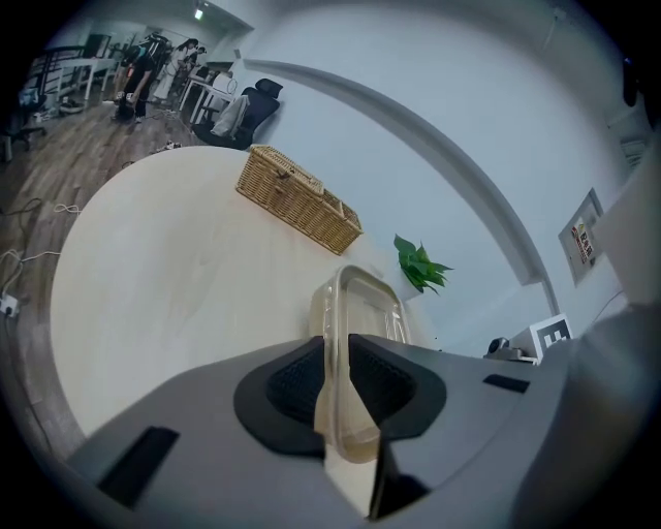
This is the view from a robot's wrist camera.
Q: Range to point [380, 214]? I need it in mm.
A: 1081
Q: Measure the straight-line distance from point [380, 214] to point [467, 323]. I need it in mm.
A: 1058
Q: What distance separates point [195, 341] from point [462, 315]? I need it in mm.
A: 1394
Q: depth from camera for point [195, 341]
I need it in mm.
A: 112
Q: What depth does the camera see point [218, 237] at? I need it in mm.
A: 201
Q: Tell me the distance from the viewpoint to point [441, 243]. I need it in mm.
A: 920
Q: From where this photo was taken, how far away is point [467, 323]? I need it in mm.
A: 906
